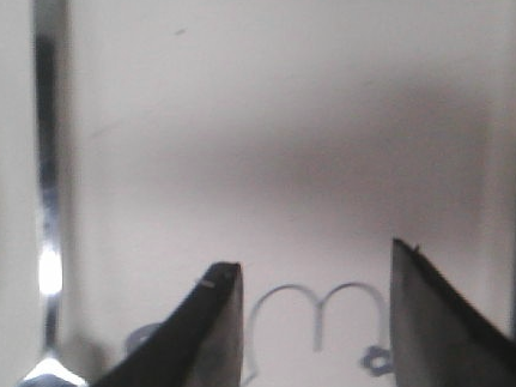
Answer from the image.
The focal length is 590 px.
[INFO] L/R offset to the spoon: left 8.6 centimeters
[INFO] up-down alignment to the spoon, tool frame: down 6.9 centimeters
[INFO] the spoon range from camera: 19.1 centimeters
